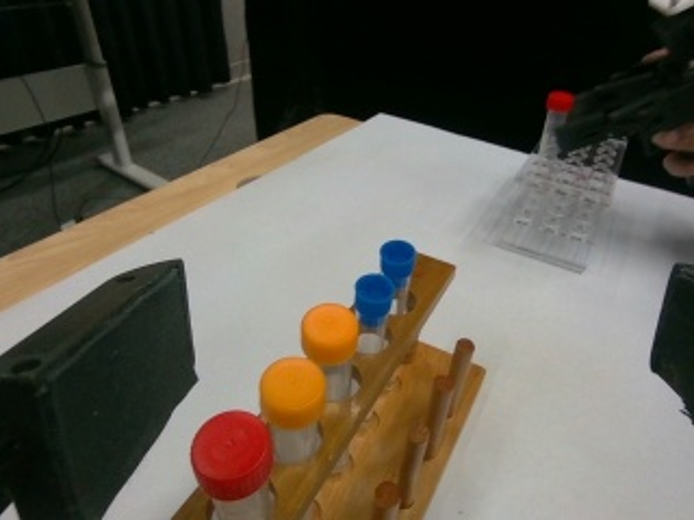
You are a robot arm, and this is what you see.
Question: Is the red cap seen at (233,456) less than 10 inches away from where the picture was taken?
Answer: yes

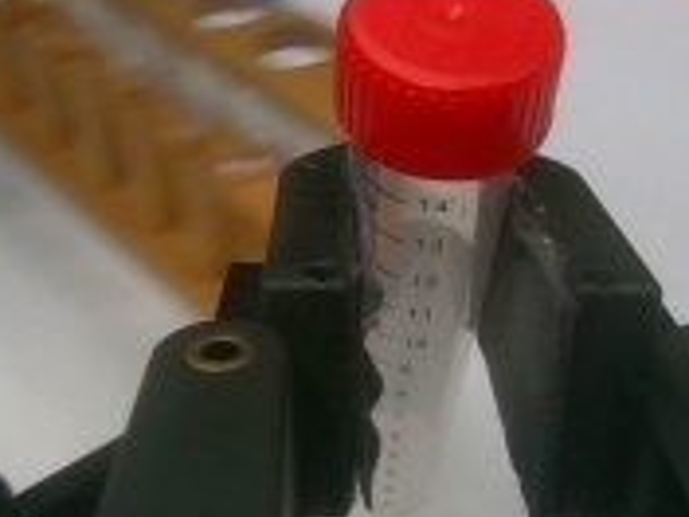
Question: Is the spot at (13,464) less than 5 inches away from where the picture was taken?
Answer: no

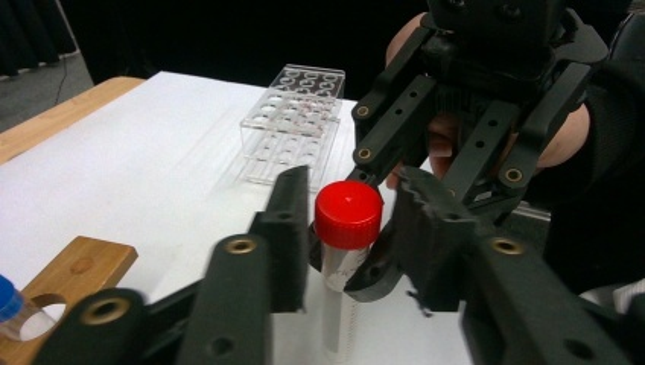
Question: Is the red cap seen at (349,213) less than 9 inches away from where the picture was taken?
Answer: yes

